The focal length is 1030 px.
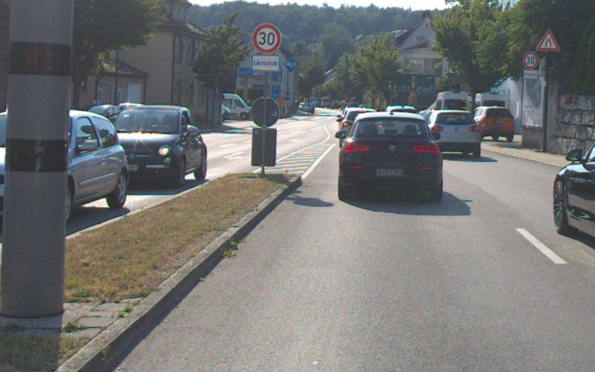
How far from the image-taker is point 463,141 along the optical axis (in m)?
31.8

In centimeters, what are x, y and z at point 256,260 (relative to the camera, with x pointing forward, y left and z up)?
(1047, 41, -70)

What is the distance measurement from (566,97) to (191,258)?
90.3 ft

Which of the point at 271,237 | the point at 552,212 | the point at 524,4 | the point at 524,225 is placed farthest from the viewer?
the point at 524,4

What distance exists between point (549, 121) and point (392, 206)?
73.4 ft

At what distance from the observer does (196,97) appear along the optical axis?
78.1 m

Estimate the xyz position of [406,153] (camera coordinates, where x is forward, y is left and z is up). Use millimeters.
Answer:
(16323, -1747, 493)

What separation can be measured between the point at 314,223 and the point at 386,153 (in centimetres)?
278

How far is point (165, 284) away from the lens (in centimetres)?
836

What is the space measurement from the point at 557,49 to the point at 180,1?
147 ft

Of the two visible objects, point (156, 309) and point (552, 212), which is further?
point (552, 212)

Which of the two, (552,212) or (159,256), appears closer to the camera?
(159,256)

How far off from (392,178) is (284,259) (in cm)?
620

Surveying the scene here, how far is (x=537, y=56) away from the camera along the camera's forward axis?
36182 millimetres

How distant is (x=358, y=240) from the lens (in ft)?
39.6

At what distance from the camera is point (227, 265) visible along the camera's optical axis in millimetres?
10054

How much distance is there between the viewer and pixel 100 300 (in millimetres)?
7795

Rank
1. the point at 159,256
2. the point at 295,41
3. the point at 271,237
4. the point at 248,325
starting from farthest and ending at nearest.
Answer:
the point at 295,41, the point at 271,237, the point at 159,256, the point at 248,325

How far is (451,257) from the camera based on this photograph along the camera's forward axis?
10.7 meters

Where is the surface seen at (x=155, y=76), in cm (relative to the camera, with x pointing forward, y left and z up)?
(7182, 974, 723)

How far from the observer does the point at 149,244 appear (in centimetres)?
1036

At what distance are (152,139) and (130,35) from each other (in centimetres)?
2675

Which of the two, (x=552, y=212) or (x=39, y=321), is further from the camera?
(x=552, y=212)
